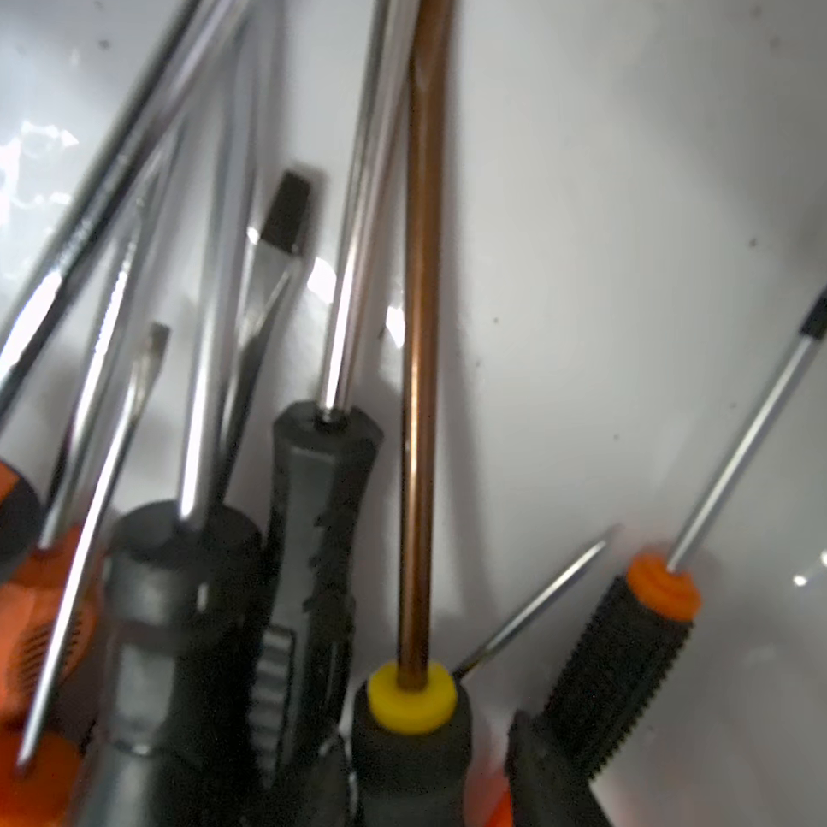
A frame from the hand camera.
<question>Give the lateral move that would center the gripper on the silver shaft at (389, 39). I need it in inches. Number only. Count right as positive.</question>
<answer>-0.2</answer>
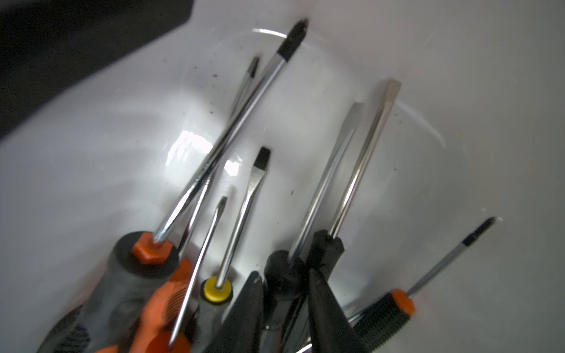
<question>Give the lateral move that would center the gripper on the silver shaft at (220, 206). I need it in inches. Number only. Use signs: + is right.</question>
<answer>-1.5</answer>
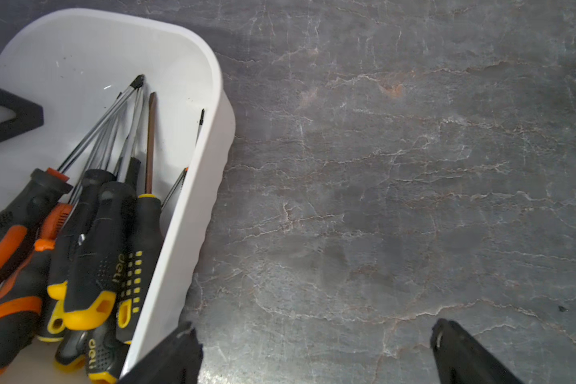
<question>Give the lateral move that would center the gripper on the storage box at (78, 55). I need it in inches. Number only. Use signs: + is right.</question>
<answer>-7.2</answer>
